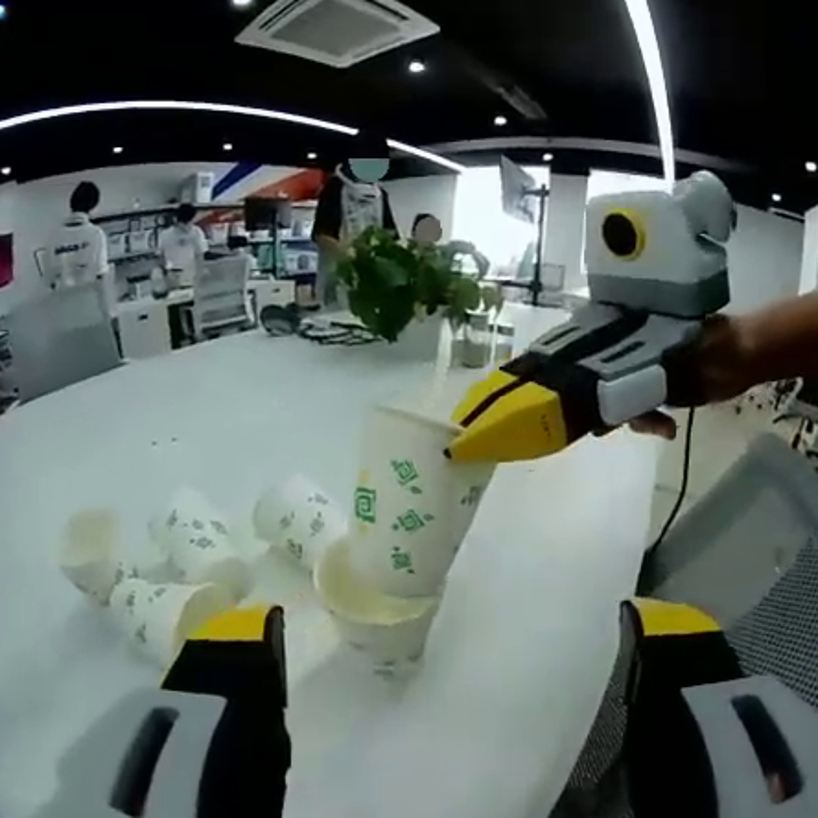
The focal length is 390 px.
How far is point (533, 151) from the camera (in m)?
4.81
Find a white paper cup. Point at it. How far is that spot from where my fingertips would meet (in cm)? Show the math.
Where the fingertips would meet: at (442, 574), depth ≈ 12.4 cm
White paper cup: at (417, 498), depth ≈ 16.8 cm
Ahead = object depth - fingertip depth = 16.8 - 12.4 = 4.4 cm
Right of the fingertips ≈ -1.2 cm
Down from the fingertips ≈ -1.8 cm
Total distance = sqrt(ahead^2 + right^2 + down^2) = sqrt(4.4^2 + (-1.2)^2 + (-1.8)^2) = 4.9 cm
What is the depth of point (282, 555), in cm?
31.5
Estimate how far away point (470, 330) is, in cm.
87.3
